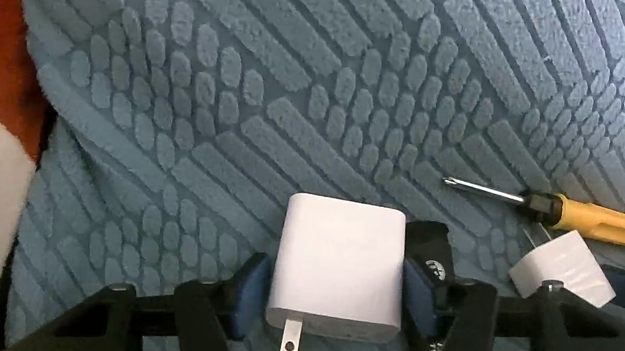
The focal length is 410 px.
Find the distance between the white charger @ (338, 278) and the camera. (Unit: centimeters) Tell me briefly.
The range from the camera to the white charger @ (338, 278) is 13.4 cm.
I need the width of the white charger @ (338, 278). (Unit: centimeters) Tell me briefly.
The white charger @ (338, 278) is approximately 4.5 cm in width.
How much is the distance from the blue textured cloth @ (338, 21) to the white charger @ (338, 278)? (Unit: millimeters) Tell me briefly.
Between the blue textured cloth @ (338, 21) and the white charger @ (338, 278), the distance is 82 mm.
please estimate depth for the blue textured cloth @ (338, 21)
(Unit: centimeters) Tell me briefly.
The z-distance from the camera to the blue textured cloth @ (338, 21) is 10.6 cm.
